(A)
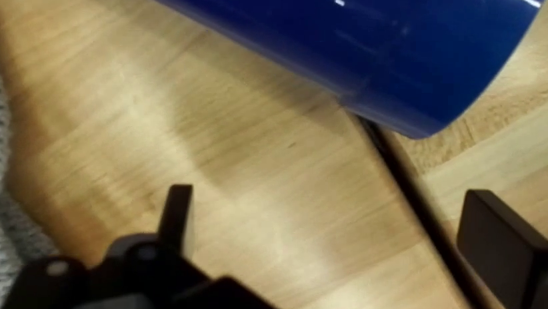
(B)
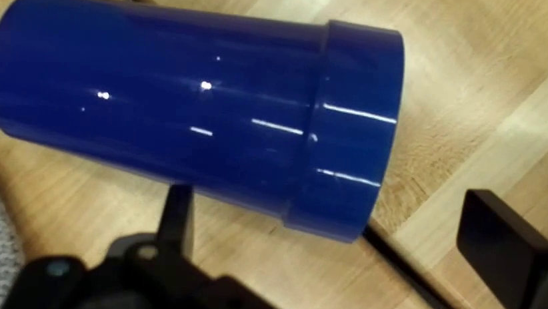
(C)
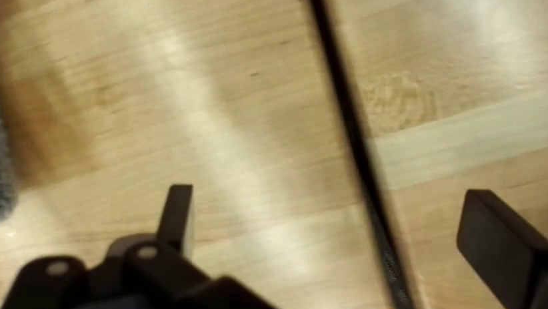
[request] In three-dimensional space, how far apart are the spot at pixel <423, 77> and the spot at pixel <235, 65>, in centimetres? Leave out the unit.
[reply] 8.2
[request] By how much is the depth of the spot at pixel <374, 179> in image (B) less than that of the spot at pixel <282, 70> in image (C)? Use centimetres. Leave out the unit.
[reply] 5.6
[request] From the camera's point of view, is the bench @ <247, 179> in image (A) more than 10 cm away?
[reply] Yes.
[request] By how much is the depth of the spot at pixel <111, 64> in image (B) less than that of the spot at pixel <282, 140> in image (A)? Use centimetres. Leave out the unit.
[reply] 5.0
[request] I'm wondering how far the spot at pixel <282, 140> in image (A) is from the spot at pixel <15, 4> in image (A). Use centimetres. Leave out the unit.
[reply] 13.0
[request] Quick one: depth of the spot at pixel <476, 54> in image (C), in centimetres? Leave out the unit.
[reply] 21.1
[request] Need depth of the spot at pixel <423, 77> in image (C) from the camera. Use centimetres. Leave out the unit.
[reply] 21.6
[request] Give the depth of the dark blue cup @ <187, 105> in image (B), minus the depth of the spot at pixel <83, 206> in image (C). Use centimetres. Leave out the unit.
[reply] -7.1
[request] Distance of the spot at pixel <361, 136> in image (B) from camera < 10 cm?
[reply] No.
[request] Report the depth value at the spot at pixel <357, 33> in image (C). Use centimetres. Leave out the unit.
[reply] 21.2
